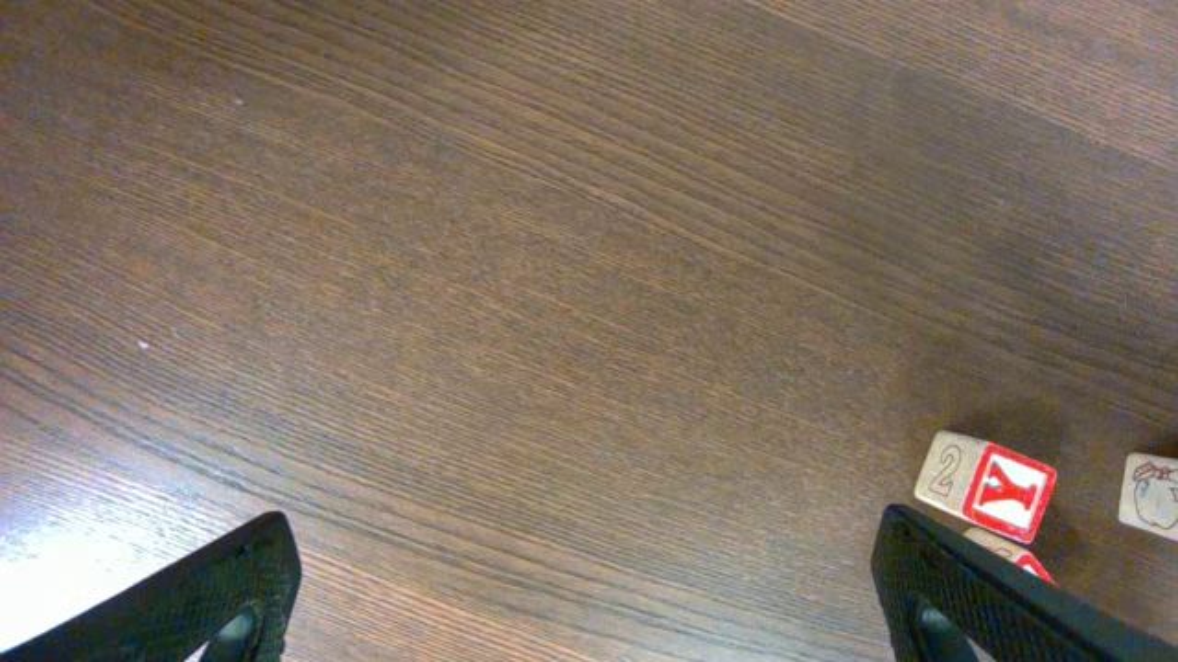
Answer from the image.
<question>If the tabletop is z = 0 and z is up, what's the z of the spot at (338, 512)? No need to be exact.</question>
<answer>Its height is 0.00 m.</answer>
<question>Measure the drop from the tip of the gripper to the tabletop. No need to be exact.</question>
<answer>The tips are 0.15 m up.</answer>
